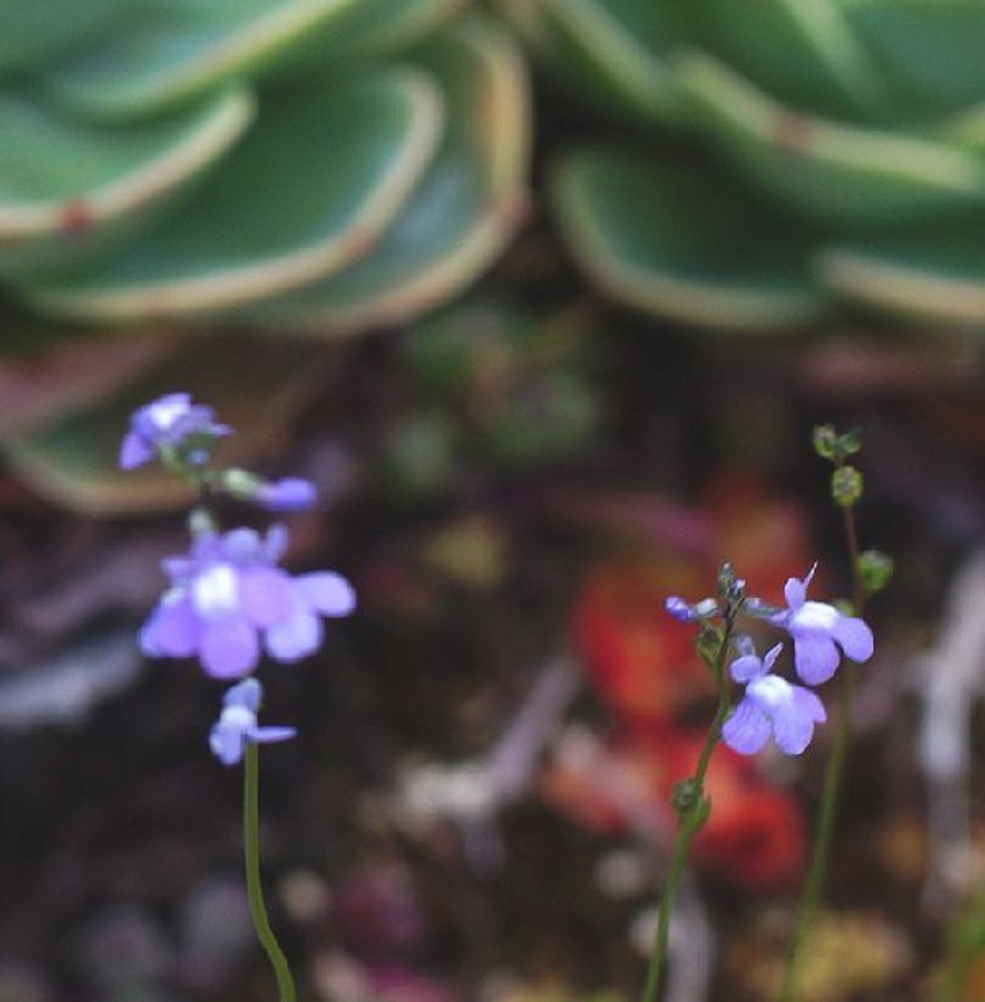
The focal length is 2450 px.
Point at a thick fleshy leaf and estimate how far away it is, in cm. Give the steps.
Position in the image: (273, 204)
Endpoints: (59, 312), (440, 102)
Size in pixels = √((440 − 59)² + (312 − 102)²) = 435 px
Actual size ≈ 9.1 cm
Depth = focal length × actual size ÷ size in pixels = 2450 × 9.1 ÷ 435 = 51.3 cm
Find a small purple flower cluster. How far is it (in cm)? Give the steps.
Position in the image: (232, 577)
Endpoints: (183, 393), (274, 738)
Size in pixels = √((274 − 183)² + (738 − 393)²) = 357 px
Actual size ≈ 4.6 cm
Depth = focal length × actual size ÷ size in pixels = 2450 × 4.6 ÷ 357 = 31.6 cm
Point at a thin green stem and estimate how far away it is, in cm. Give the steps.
Position in the image: (828, 789)
Endpoints: (793, 1001), (852, 513)
Size in pixels = √((852 − 793)² + (1001 − 513)²) = 492 px
Actual size ≈ 7.5 cm
Depth = focal length × actual size ÷ size in pixels = 2450 × 7.5 ÷ 492 = 37.3 cm
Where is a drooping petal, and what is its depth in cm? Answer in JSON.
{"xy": [171, 628], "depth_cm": 31.1}
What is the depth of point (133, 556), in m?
0.518
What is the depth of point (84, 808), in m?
0.520
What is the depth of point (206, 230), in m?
0.513
